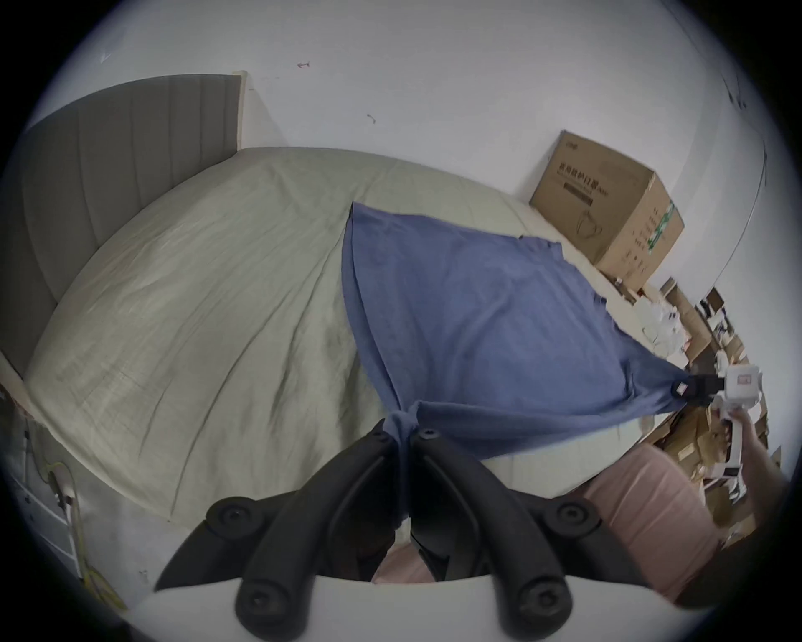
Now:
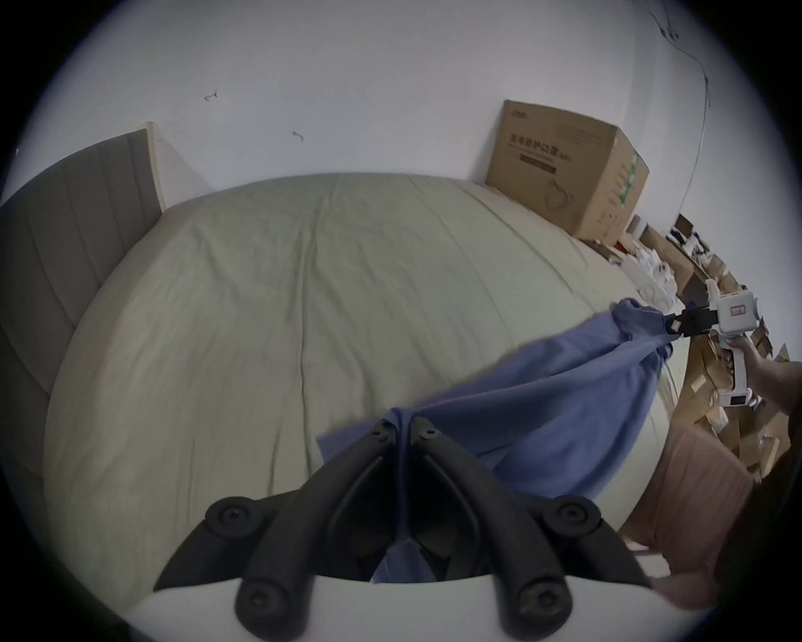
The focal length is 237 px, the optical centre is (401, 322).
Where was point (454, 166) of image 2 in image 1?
[503, 179]
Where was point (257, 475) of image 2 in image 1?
[274, 303]
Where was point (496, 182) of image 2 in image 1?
[538, 203]
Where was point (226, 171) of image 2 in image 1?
[302, 131]
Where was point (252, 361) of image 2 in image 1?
[299, 247]
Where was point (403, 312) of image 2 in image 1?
[414, 252]
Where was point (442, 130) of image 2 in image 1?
[499, 145]
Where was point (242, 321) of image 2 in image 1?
[298, 226]
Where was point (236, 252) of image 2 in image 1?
[303, 189]
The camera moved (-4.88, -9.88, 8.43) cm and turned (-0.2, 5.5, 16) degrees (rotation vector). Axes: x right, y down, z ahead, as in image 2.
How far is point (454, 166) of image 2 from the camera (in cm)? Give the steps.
Same point in image 1: (503, 179)
Lens distortion: too large to triangulate
Depth ≈ 96.5 cm
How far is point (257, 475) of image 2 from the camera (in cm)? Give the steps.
Same point in image 1: (274, 303)
Lens distortion: too large to triangulate
Depth ≈ 13.9 cm
